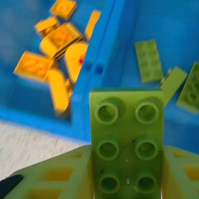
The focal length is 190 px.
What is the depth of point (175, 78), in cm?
24.8
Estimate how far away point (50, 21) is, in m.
0.28
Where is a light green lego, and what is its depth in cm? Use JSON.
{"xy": [126, 143], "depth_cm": 8.0}
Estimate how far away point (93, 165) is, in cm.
8.2
